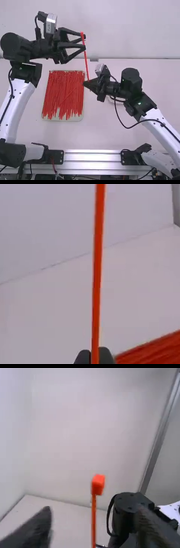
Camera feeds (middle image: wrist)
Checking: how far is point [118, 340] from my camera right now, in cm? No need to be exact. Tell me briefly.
Looks like 58 cm.
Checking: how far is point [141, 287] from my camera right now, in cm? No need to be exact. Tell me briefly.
Looks like 69 cm.
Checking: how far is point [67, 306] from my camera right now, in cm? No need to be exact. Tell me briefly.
Looks like 69 cm.
